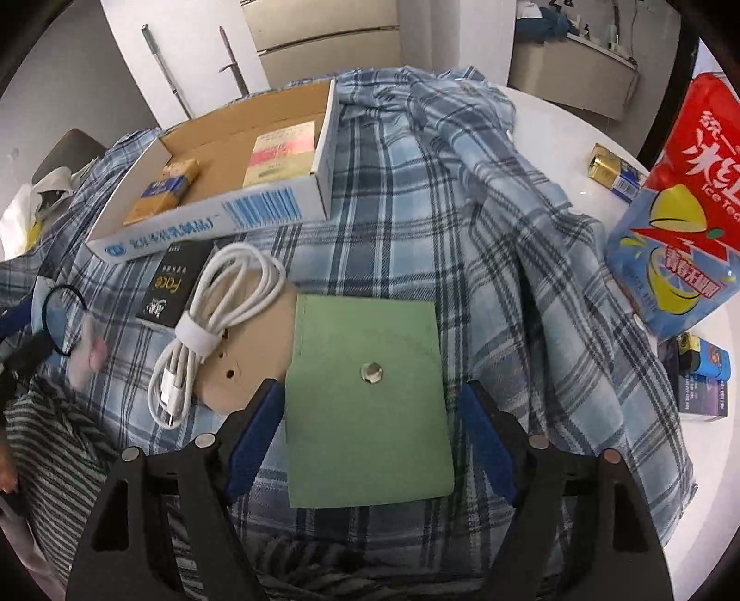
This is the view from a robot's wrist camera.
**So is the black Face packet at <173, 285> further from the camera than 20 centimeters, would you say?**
No

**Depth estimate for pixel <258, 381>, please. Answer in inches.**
4.9 inches

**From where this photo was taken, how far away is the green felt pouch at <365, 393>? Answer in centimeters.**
11.6 centimeters

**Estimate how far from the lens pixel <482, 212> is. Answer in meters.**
0.141 meters

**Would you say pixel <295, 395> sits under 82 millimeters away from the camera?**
No

